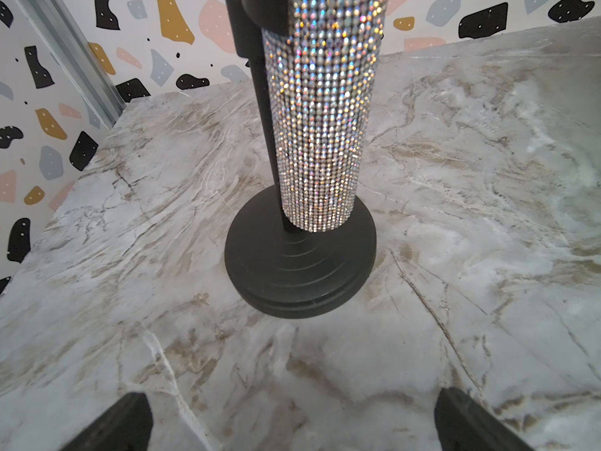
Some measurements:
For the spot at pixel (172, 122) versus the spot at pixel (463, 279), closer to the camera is the spot at pixel (463, 279).
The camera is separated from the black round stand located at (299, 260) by 18.7 centimetres.
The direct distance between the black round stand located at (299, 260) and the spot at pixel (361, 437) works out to 9.4 centimetres.
